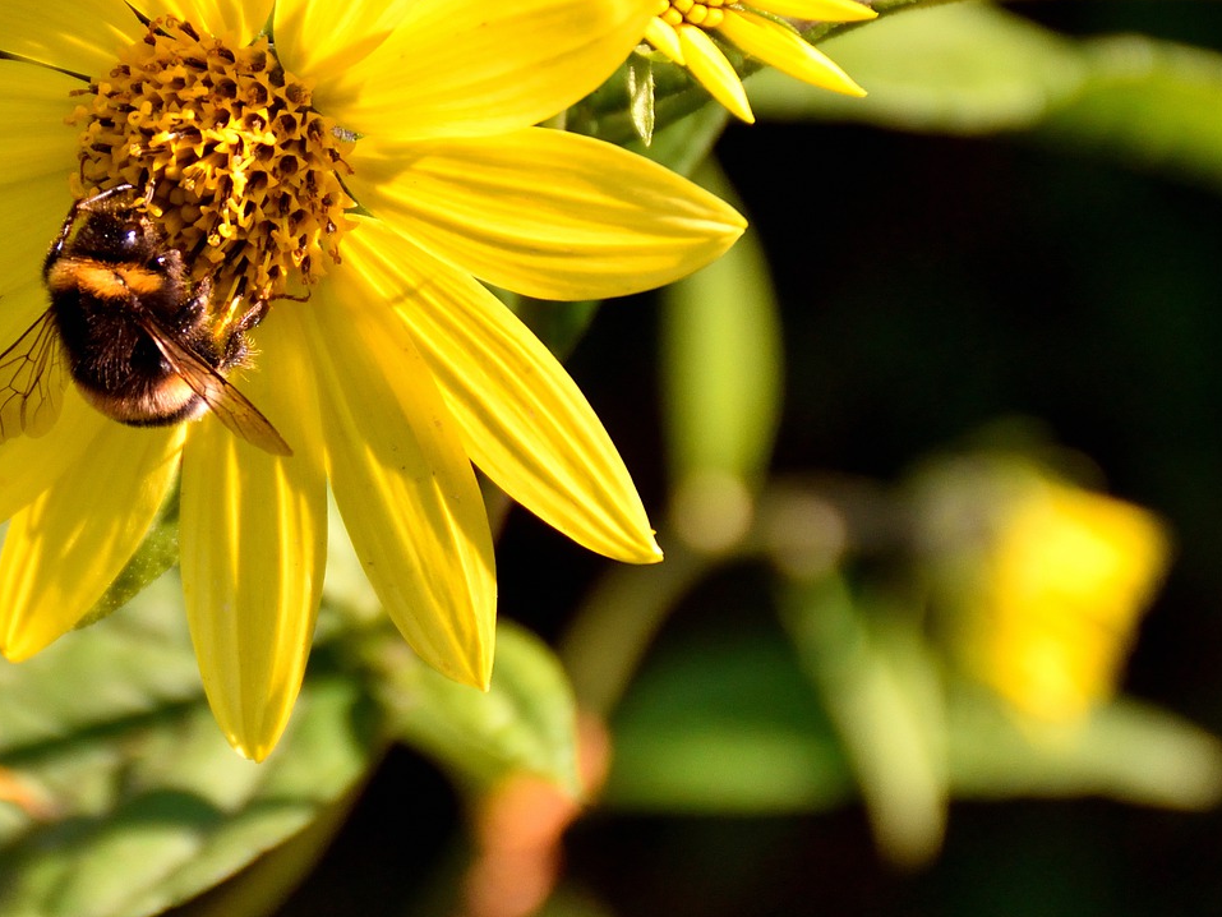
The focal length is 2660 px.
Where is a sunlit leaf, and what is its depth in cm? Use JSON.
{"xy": [803, 761], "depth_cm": 23.7}
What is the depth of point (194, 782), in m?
0.18
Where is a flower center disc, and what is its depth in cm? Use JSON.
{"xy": [217, 161], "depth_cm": 16.0}
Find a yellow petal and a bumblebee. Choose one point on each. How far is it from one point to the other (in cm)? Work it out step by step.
Yellow petal: at (257, 545), depth ≈ 16.0 cm
Bumblebee: at (113, 337), depth ≈ 16.0 cm
Difference in the image plane ≈ 1.5 cm
Depth difference = 16.0 − 16.0 = 0.0 cm
Distance = √(difference in the image plane² + depth difference²) = √(1.5² + 0.0²) = 1.5 cm
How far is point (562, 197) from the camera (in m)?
0.15
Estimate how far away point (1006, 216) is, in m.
0.26
